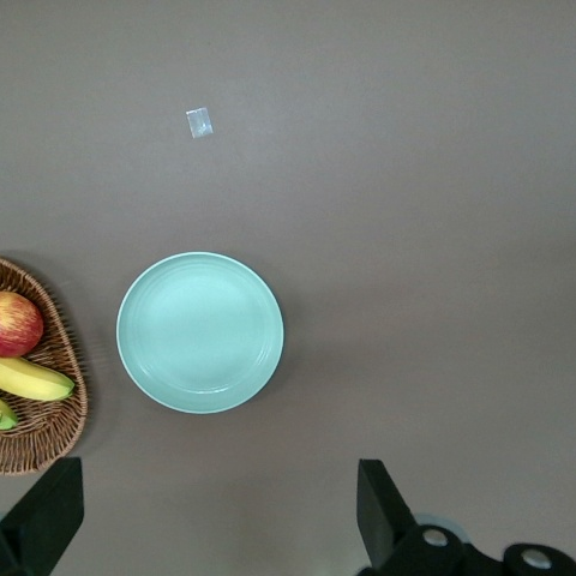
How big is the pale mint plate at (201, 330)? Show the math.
Real size: about 19.6 cm
Opposite edges: (118, 333), (282, 333)
Apparent size = 282 - 118 = 164 px
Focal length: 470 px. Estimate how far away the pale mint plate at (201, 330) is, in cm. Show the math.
Distance = focal length * real size / apparent size = 470 * 19.6 / 164 = 56.2 cm
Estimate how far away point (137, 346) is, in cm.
56.7
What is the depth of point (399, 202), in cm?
54.9
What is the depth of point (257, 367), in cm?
57.0
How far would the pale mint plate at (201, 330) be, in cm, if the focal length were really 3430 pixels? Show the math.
Distance = focal length * real size / apparent size = 3430 * 19.6 / 164 = 409.9 cm
